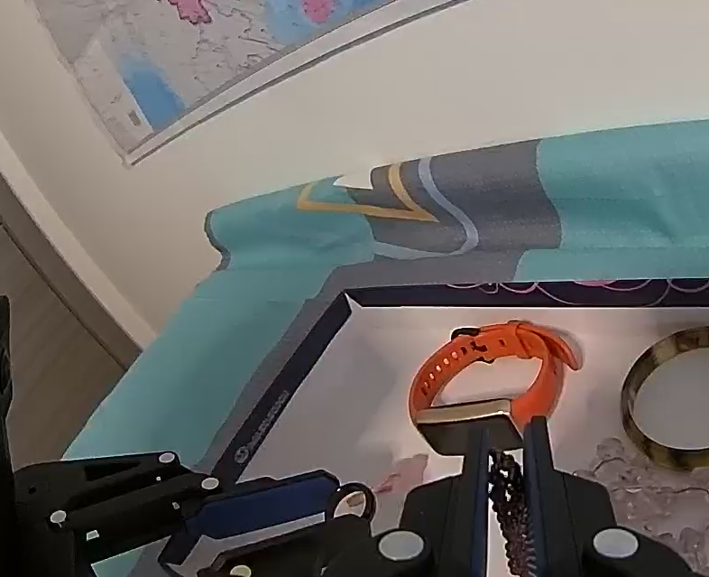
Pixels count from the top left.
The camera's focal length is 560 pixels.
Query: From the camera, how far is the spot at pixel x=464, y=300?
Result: 26.4 centimeters
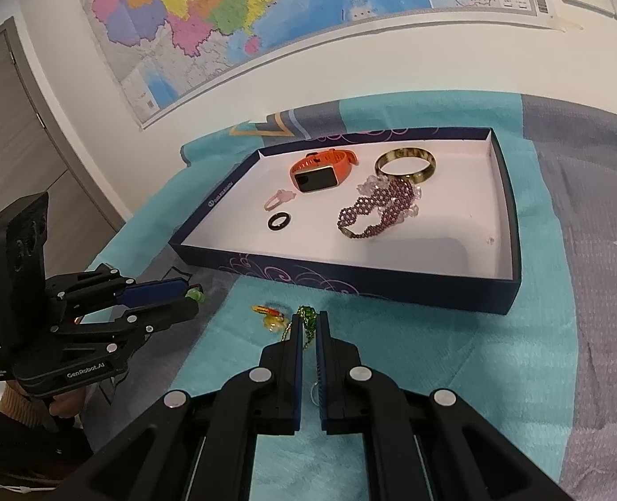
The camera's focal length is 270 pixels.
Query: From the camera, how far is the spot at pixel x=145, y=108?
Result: 56.5 centimeters
